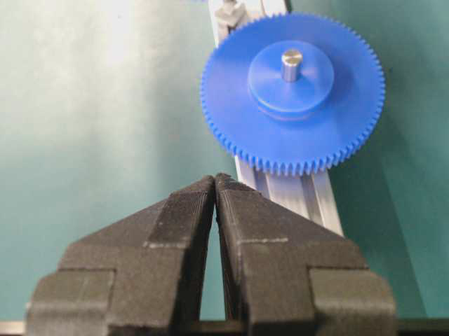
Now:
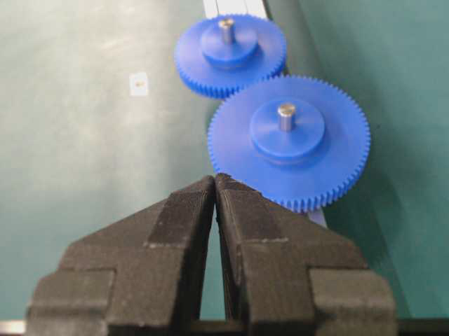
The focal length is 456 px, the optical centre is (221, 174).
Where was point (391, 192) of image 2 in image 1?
[403, 147]
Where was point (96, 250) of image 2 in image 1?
on the gripper
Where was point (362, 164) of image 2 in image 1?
[374, 121]
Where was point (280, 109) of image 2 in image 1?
[284, 57]
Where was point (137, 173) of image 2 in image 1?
[122, 123]
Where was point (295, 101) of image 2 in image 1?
[301, 45]
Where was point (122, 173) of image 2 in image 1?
[105, 122]
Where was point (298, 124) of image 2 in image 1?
[304, 74]
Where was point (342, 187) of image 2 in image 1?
[350, 148]
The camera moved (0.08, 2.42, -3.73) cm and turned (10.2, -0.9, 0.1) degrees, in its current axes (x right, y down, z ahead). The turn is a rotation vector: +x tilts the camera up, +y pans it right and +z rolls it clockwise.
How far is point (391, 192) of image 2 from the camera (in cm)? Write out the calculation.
In image 1: (403, 147)
Lens distortion: small
Corrected for the turn = (403, 147) rotated by (-10.2, 0.9, -0.1) degrees = (412, 228)
Shift in y = 228 - 192 = 36 px
Pixels from centre = 228 - 174 = 54 px
Depth = (focal length * move down - pixels from centre * move ahead) / shift = (456 * 2.42 - 54 * (-3.73)) / 36 = (1103.52 - (-201.42)) / 36 = 1304.94 / 36 = 36.2 cm
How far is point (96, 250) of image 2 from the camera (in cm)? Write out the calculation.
In image 1: it moves with the camera, so can't triangulate
Estimated depth: about 8.1 cm
